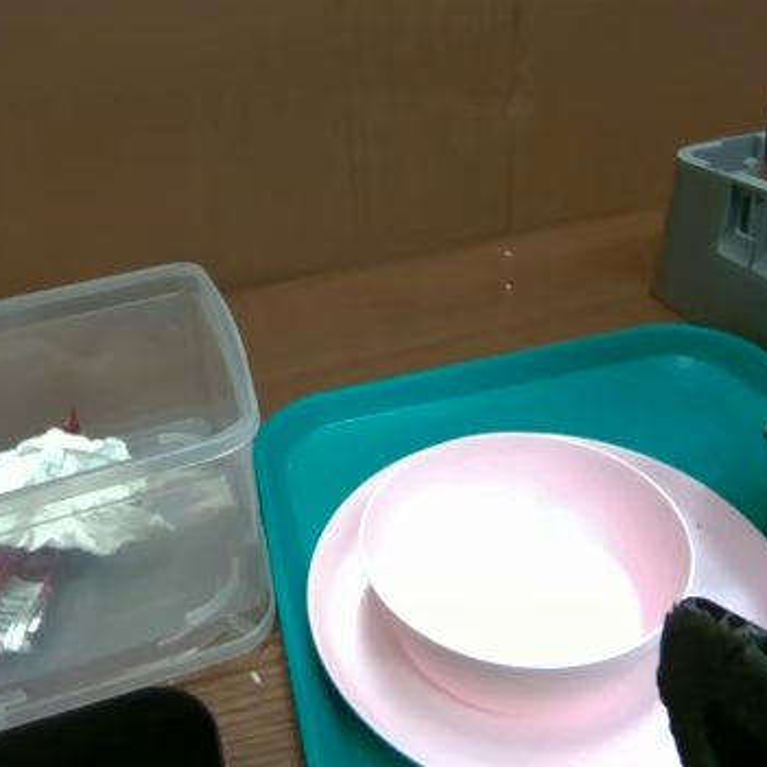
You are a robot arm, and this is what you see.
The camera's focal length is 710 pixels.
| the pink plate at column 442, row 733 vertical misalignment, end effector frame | 14.7 centimetres down |
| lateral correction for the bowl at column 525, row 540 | Right |
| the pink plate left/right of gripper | Right |
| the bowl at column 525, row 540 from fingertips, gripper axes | 8.9 centimetres right, 13.1 centimetres down, 17.9 centimetres forward |
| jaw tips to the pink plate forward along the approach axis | 9.5 centimetres |
